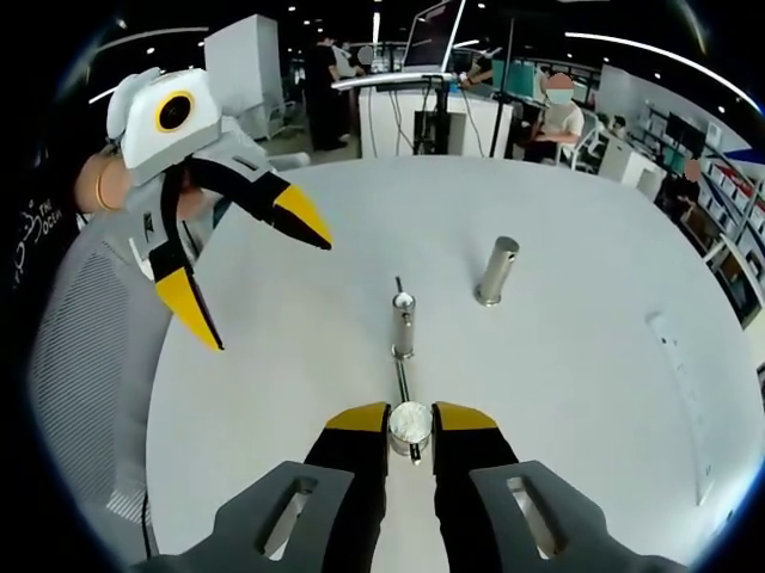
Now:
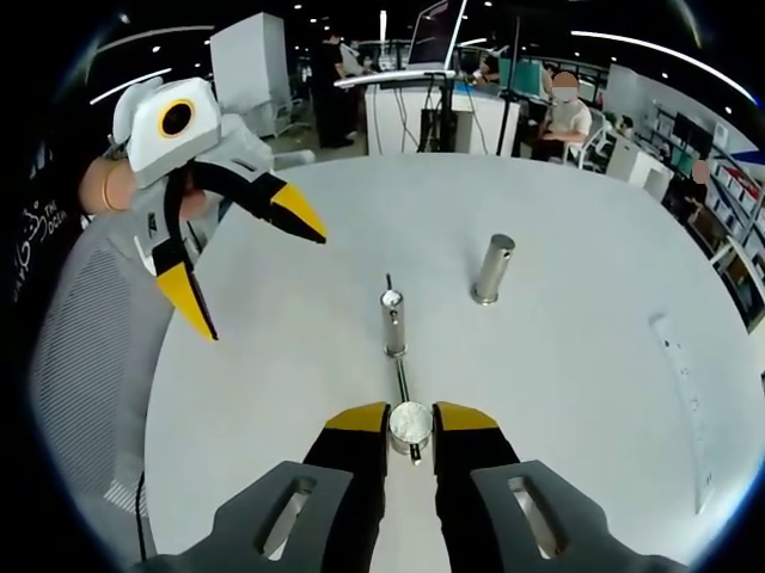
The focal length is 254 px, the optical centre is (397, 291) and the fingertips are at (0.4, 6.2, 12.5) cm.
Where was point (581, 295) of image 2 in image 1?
[580, 295]
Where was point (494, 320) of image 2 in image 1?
[496, 321]
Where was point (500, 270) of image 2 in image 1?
[504, 272]
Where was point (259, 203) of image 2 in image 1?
[261, 205]
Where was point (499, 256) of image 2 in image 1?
[503, 259]
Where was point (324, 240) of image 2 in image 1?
[329, 246]
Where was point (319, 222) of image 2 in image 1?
[323, 226]
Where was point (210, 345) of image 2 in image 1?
[212, 351]
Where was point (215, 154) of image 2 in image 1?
[214, 151]
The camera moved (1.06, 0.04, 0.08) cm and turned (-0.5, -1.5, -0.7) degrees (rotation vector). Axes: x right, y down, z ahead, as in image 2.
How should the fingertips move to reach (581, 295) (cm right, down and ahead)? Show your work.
Match in image 1: (580, 295)
Lens distortion: too large to triangulate
Depth ≈ 22.5 cm
Right of the camera ≈ 20.1 cm
Down from the camera ≈ 0.4 cm
From the fingertips = (right, down, depth) − fingertips = (20.1, 0.4, 22.5) − (0.4, 6.2, 12.5) = (19.7, -5.8, 10.0) cm
Would the fingertips close on that exact spot? no
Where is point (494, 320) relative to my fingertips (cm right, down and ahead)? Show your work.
Match in image 1: (496, 321)
Lens distortion: too large to triangulate
Depth ≈ 21.0 cm
Right of the camera ≈ 8.4 cm
Down from the camera ≈ 2.5 cm
From the fingertips = (right, down, depth) − fingertips = (8.4, 2.5, 21.0) − (0.4, 6.2, 12.5) = (8.0, -3.7, 8.5) cm
Would the fingertips close on that exact spot? no
